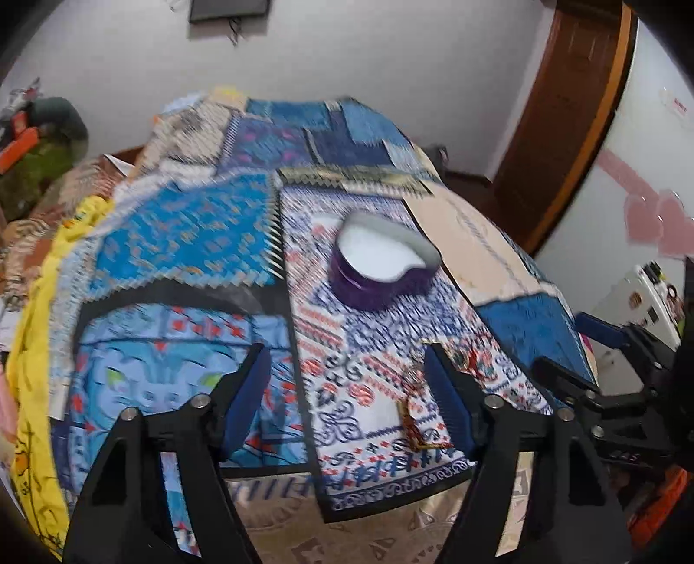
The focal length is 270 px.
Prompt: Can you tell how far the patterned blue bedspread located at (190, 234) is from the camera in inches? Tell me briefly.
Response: Around 9.2 in.

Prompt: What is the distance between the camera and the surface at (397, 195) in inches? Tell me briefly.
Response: About 14.5 in from the camera.

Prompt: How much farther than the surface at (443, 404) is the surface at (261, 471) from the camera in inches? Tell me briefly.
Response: The surface at (261, 471) sits 1.4 in further back.

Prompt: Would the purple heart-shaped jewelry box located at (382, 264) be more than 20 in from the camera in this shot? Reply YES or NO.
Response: NO

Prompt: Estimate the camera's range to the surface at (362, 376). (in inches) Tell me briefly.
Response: Close to 6.7 in.

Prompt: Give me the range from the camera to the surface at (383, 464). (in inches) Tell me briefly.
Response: 4.9 in, roughly.

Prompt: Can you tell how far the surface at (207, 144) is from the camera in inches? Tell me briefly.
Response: Approximately 18.3 in.

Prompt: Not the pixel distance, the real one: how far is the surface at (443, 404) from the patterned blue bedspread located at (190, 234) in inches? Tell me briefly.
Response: About 10.2 in apart.

